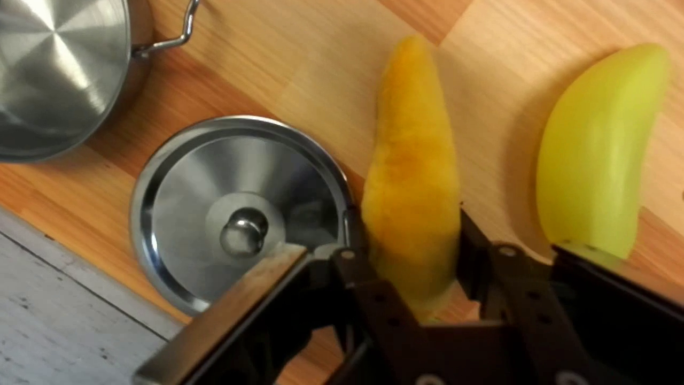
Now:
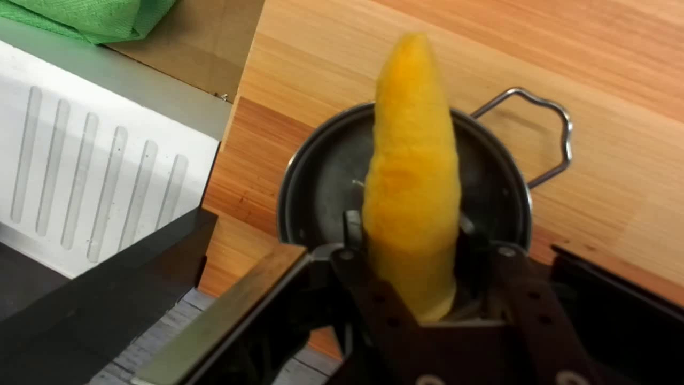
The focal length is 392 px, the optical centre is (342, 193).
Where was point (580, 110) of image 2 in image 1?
out of view
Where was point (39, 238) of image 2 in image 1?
out of view
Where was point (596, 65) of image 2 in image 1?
out of view
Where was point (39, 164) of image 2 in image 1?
out of view
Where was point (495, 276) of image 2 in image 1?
on the gripper
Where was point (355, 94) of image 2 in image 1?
out of view
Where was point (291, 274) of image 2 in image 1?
on the gripper
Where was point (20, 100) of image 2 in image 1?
out of view
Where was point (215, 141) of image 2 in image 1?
out of view
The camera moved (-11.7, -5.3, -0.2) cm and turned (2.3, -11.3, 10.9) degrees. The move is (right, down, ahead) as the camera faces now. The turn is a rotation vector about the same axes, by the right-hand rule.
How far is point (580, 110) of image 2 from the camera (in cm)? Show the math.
Match in image 1: out of view, so can't triangulate
Depth: about 16.0 cm
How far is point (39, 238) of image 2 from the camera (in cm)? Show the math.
Match in image 1: out of view, so can't triangulate
Depth: about 23.7 cm
